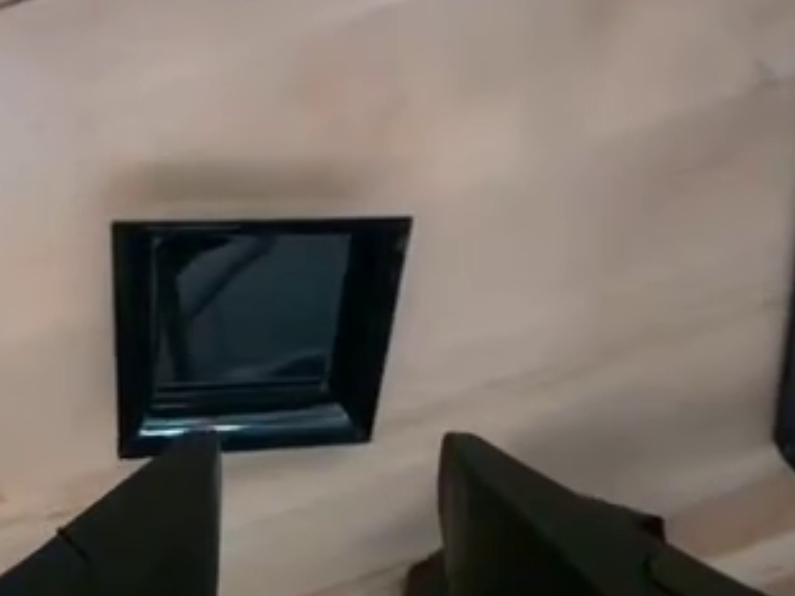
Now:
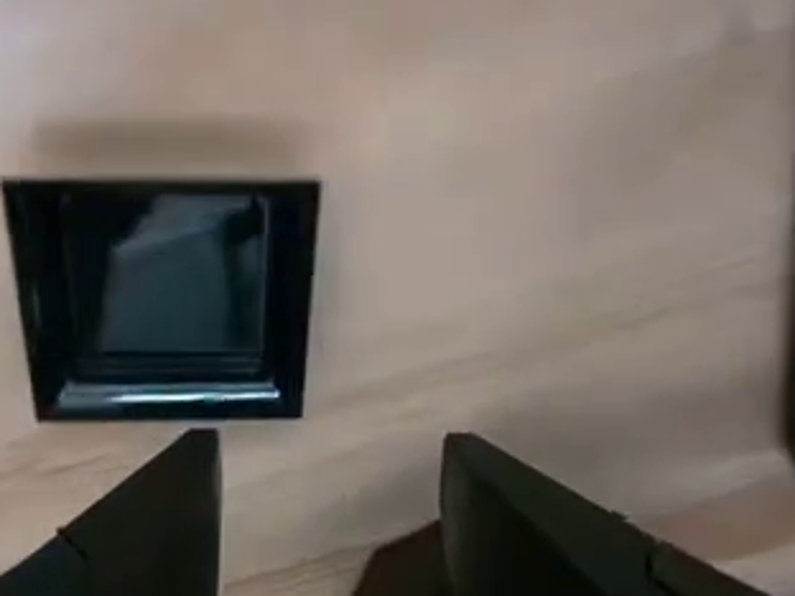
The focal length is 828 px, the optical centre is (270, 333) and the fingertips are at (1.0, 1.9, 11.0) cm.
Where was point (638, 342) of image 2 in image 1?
[660, 357]
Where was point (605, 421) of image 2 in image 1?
[628, 430]
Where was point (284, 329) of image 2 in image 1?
[352, 358]
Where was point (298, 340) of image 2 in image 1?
[372, 368]
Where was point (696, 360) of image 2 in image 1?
[709, 371]
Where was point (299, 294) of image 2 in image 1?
[377, 324]
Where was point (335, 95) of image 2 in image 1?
[411, 136]
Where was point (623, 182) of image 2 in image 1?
[655, 213]
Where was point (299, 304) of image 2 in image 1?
[377, 333]
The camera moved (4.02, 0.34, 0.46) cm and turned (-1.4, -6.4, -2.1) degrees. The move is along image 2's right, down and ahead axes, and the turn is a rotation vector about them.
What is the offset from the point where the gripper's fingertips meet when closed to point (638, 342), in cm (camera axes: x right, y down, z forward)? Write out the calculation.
Same point in image 1: (660, 357)
Lens distortion: small
Corrected for the turn = (660, 357) rotated by (1.4, 6.4, 2.1) degrees = (779, 355)
Parallax in x = 779 - 638 = 141 px
Pixels from centre = 779 - 270 = 509 px
Depth = (focal length · move right - pixels from centre · move ahead) / parallax = (828 · 4.02 - 509 · 0.46) / 141 = (3328.56 - 234.14) / 141 = 3094.42 / 141 = 21.9 cm
Right of the camera = (x - centre x) · depth / focal length = (638 - 270) · 21.9 / 828 = 9.7 cm
Down from the camera = (y - centre y) · depth / focal length = (342 - 333) · 21.9 / 828 = 0.2 cm
Offset = (right, down, depth) - fingertips = (9.7, 0.2, 21.9) - (1.0, 1.9, 11.0) = (8.7, -1.7, 10.9) cm
Between the fingers? no
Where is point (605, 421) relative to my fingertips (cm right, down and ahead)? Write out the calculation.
Same point in image 1: (628, 430)
Lens distortion: small
Corrected for the turn = (628, 430) rotated by (1.4, 6.4, 2.1) degrees = (739, 430)
Parallax in x = 739 - 605 = 134 px
Pixels from centre = 739 - 270 = 469 px
Depth = (focal length · move right - pixels from centre · move ahead) / parallax = (828 · 4.02 - 469 · 0.46) / 134 = (3328.56 - 215.74) / 134 = 3112.82 / 134 = 23.2 cm
Right of the camera = (x - centre x) · depth / focal length = (605 - 270) · 23.2 / 828 = 9.4 cm
Down from the camera = (y - centre y) · depth / focal length = (421 - 333) · 23.2 / 828 = 2.5 cm
Offset = (right, down, depth) - fingertips = (9.4, 2.5, 23.2) - (1.0, 1.9, 11.0) = (8.4, 0.6, 12.2) cm
Between the fingers? no
